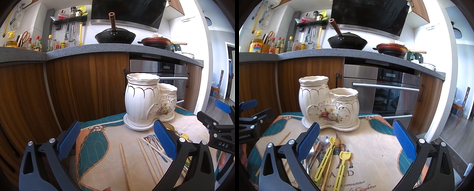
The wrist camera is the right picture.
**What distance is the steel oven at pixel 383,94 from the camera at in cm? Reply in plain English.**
From the viewpoint of this photo, the steel oven at pixel 383,94 is 56.1 centimeters away.

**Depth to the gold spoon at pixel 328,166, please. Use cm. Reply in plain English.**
From where the picture was taken, the gold spoon at pixel 328,166 is about 13.2 centimeters away.

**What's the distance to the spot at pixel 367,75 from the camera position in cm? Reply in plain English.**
The camera sees the spot at pixel 367,75 at a depth of 51.0 centimeters.

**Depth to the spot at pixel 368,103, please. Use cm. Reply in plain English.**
The spot at pixel 368,103 appears at a camera distance of 56.6 centimeters.

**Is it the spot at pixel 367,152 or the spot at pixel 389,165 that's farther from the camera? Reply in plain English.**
Between the spot at pixel 367,152 and the spot at pixel 389,165, the more distant from the lens is the spot at pixel 367,152.

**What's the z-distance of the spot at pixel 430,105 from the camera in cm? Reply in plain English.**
The estimated depth of the spot at pixel 430,105 from the camera is 67.8 centimeters.

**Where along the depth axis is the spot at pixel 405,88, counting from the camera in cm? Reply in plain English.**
The distance from the camera to the spot at pixel 405,88 comes out to 52.5 centimeters.

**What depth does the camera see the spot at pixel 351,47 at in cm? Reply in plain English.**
From the lens, the spot at pixel 351,47 is about 65.3 centimeters away.

